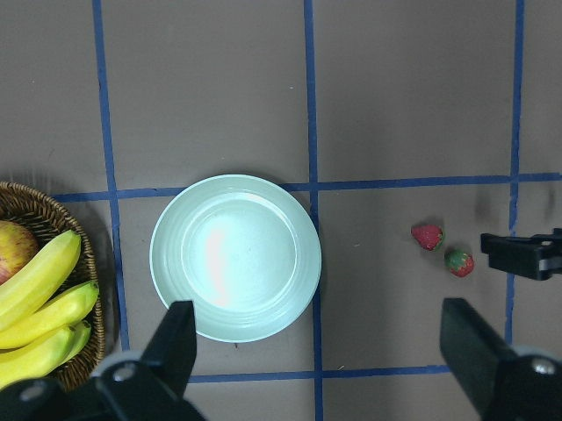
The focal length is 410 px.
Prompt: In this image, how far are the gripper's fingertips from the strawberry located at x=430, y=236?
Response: About 13.6 in.

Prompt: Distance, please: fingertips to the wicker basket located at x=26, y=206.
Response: About 17.5 in.

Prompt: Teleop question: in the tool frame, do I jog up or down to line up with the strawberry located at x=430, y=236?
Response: Down.

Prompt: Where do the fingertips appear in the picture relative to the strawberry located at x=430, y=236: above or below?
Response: Below.

